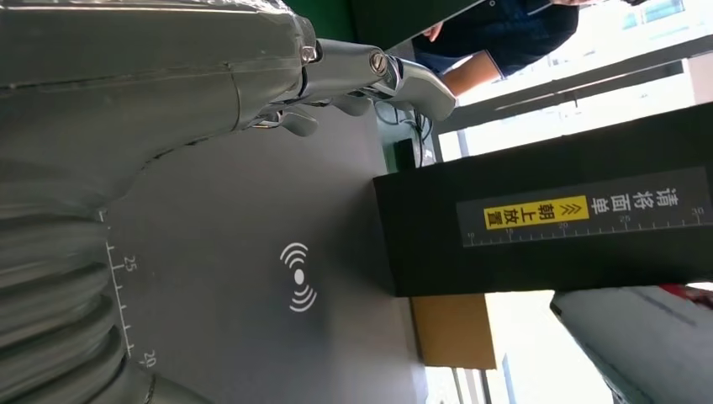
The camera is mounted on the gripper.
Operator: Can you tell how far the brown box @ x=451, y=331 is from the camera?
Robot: About 51.9 cm from the camera.
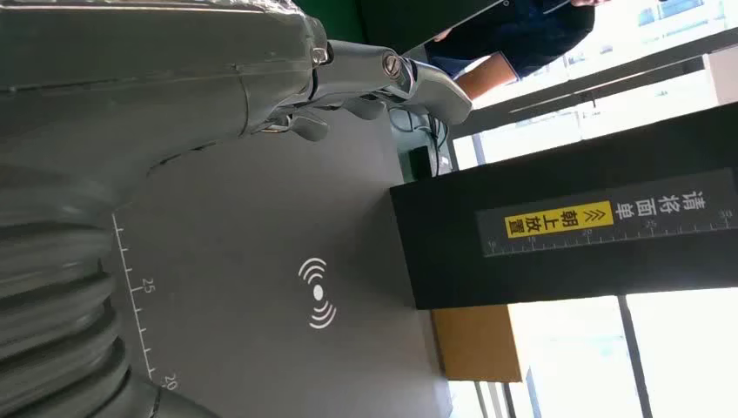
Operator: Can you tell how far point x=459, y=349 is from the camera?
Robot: About 52.6 cm from the camera.
